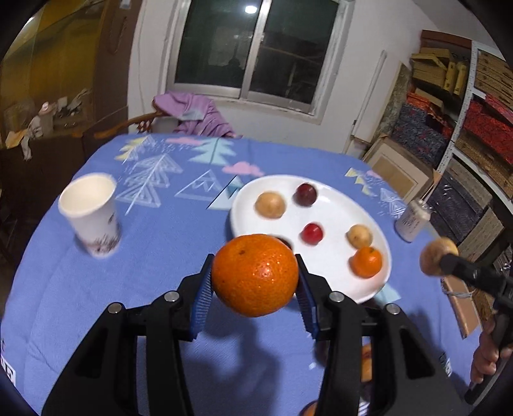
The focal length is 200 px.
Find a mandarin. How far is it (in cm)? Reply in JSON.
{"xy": [255, 270], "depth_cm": 9.0}
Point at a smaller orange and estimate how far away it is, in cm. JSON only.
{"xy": [365, 263], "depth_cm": 22.6}
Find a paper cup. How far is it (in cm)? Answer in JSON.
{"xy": [86, 201], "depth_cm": 16.0}
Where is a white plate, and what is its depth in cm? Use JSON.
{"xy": [333, 210], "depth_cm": 35.4}
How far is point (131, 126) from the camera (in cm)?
105.3
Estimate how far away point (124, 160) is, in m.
0.353
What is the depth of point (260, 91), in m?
1.230
